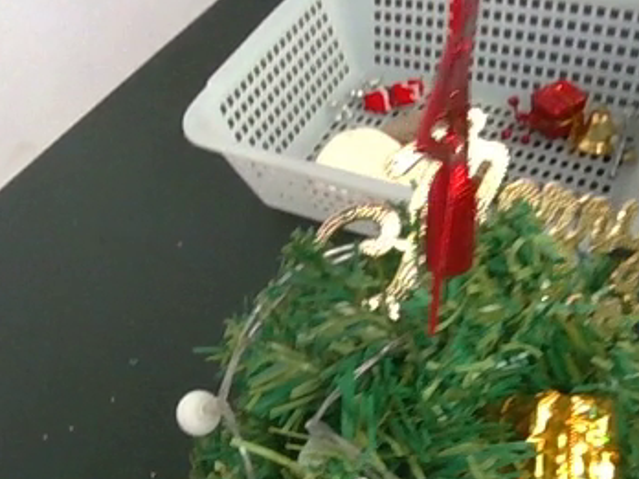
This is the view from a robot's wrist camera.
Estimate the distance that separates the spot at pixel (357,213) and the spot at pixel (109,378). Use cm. Approx. 36.3 centimetres.
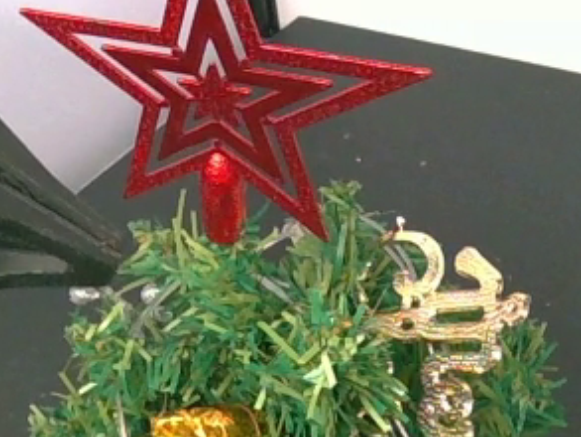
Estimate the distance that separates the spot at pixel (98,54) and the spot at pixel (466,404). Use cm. Approx. 12.9 centimetres.
